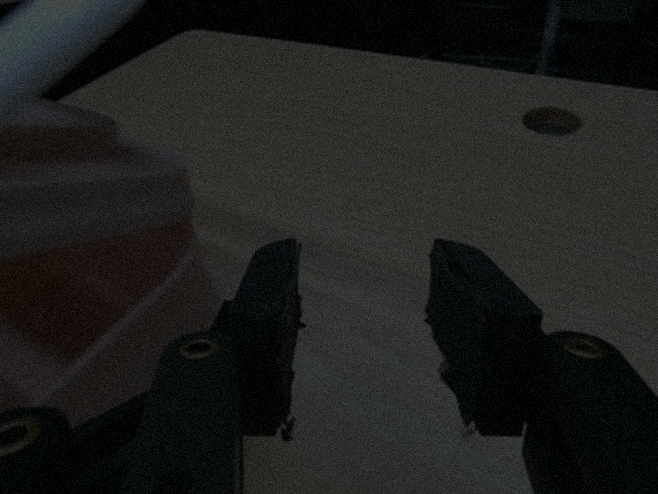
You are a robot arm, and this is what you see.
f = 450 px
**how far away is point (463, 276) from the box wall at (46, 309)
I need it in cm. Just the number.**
31.9

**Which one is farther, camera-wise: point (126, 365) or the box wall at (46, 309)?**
box wall at (46, 309)

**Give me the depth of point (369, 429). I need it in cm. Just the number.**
23.1

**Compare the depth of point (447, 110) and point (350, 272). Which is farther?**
point (447, 110)

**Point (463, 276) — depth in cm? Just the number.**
8.8

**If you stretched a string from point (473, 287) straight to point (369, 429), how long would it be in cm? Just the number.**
17.2

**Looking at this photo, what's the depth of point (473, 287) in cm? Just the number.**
8.3

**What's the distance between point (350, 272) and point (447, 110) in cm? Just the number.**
22.2

